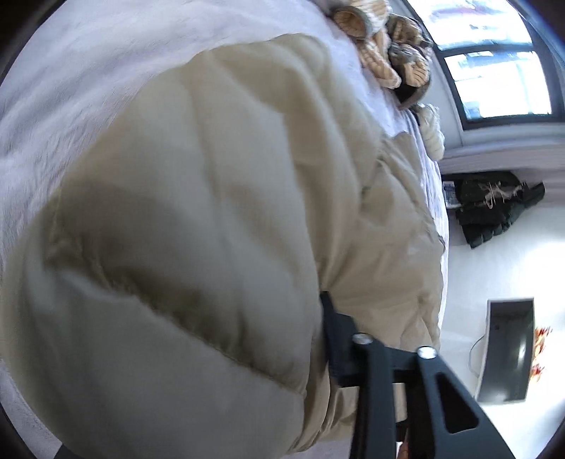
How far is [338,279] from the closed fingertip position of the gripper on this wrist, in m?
0.03

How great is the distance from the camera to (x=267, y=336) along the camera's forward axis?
67 millimetres

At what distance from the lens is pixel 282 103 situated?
0.340 feet

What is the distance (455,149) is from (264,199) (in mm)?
2037

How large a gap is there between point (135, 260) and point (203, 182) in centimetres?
3.3

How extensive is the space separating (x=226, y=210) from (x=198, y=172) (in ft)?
0.05

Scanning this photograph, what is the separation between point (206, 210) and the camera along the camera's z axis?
0.214 ft

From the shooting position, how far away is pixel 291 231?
0.278ft

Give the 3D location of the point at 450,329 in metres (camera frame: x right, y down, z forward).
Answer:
(1.212, 0.652, 1.161)

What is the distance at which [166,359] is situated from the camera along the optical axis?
4.6cm

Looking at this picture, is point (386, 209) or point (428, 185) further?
point (428, 185)

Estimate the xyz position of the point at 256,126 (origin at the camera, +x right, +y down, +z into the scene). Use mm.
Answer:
(-12, -49, 84)

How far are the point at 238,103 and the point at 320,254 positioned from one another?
84mm

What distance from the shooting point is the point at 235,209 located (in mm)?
72

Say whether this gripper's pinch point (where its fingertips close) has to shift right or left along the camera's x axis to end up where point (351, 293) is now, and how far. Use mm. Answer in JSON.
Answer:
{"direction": "right", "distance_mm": 39}

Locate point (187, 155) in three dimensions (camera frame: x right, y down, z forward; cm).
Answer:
(-3.2, -2.8, 6.4)

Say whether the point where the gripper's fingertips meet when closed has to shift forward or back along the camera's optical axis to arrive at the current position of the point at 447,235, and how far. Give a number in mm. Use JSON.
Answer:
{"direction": "forward", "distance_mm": 742}

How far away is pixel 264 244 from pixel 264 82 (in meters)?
0.09

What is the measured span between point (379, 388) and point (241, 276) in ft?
0.18

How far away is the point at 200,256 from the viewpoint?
0.06m

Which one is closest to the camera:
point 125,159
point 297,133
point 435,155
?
point 125,159

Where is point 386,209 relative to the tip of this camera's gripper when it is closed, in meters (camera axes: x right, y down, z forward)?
(0.068, -0.056, 0.005)

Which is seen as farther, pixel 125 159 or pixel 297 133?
pixel 297 133

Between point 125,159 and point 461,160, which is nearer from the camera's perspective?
point 125,159

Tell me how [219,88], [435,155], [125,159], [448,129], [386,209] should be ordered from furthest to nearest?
[448,129], [435,155], [386,209], [219,88], [125,159]

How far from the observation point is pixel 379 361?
0.06m

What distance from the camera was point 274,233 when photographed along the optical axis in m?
0.08
